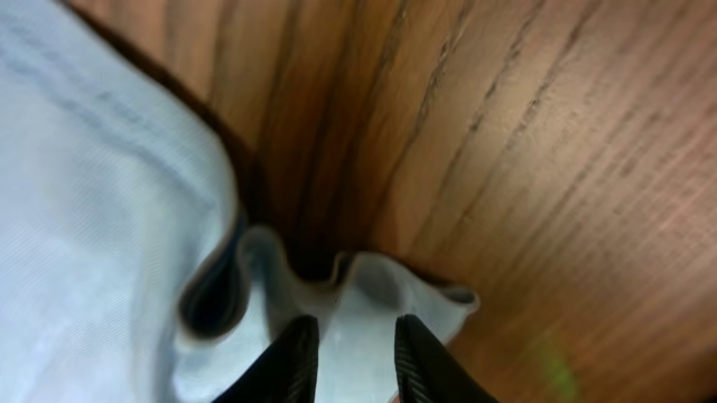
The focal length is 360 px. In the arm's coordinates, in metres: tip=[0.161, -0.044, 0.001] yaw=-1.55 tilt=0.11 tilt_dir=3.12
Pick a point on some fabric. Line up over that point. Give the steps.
Fabric: pixel (152, 296)
Where the gripper would land: (354, 314)
Error right in the image ≈ -0.058 m
Error up in the image ≈ 0.002 m
Image right, in the arm's axes = (cos(yaw), sin(yaw)) = (cos(-1.55), sin(-1.55)) = (0.021, -1.000)
Image up, in the arm's axes = (-sin(yaw), cos(yaw)) = (1.000, 0.021)
Move = error right × image right + error up × image up = -0.058 × (0.021, -1.000) + 0.002 × (1.000, 0.021) = (0.001, 0.058) m
Target = tip + move = (0.161, -0.044) + (0.001, 0.058) = (0.162, 0.014) m
Length of the move = √(0.001² + 0.058²) = 0.058 m
Lined up before the move (within 0.02 m)? 0.058 ≥ 0.02, so no
